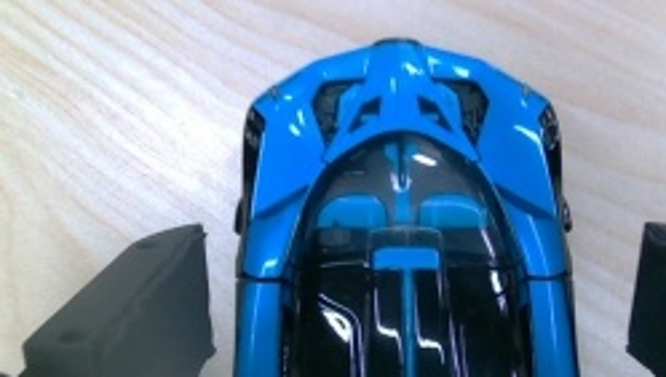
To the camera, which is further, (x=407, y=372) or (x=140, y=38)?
(x=140, y=38)

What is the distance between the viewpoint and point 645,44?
15.4 cm

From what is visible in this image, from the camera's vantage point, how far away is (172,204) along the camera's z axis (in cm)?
14.7

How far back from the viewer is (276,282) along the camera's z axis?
0.291 feet

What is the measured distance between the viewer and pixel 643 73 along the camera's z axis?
0.151 meters

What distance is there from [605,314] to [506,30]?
0.265 feet

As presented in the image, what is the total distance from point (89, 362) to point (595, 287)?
108mm

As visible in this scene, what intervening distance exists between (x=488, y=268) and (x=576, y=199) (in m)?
0.065

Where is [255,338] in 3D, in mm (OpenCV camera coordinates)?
(-11, 22, 86)

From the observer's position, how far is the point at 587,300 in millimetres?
127

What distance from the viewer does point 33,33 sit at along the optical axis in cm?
17.4

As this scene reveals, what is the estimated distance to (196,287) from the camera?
9.3 centimetres

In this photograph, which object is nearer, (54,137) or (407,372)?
(407,372)

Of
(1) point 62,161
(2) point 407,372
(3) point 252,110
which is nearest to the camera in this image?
(2) point 407,372

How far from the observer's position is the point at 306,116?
3.84 inches

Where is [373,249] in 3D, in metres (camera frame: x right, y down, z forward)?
(0.006, 0.009, 0.087)

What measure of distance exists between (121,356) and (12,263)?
91mm

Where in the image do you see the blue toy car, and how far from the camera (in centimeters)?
(405, 290), 8.4 centimeters
